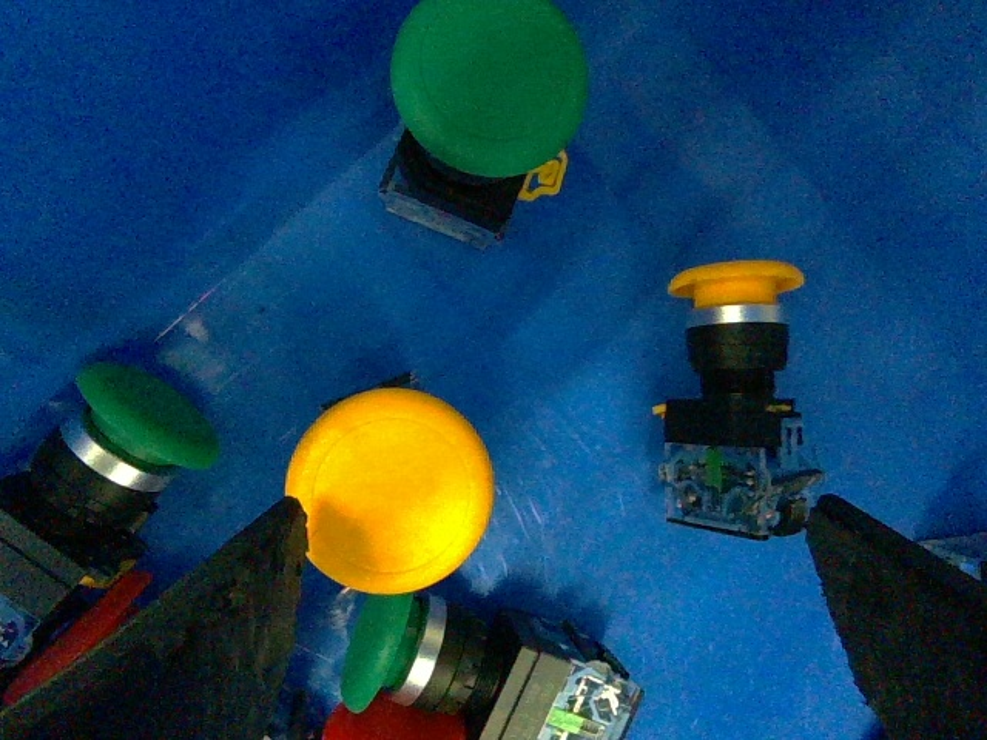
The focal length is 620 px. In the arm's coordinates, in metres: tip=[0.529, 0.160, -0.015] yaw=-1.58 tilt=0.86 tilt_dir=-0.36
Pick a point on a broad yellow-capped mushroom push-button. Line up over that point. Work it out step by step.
Broad yellow-capped mushroom push-button: pixel (389, 487)
Where the gripper would land: (507, 511)
Error right in the image: about -0.022 m
Error up in the image: about 0.004 m
Image right, in the arm's axes = (cos(yaw), sin(yaw)) = (cos(-1.58), sin(-1.58)) = (-0.009, -1.000)
Image up, in the arm's axes = (-sin(yaw), cos(yaw)) = (1.000, -0.009)
Move = error right * image right + error up * image up = -0.022 * (-0.009, -1.000) + 0.004 * (1.000, -0.009) = (0.004, 0.022) m
Goal = tip + move = (0.529, 0.160) + (0.004, 0.022) = (0.533, 0.182) m
Length of the move = sqrt(0.004^2 + 0.022^2) = 0.022 m
Lined up before the move (within 0.02 m)? 0.022 >= 0.02, so no
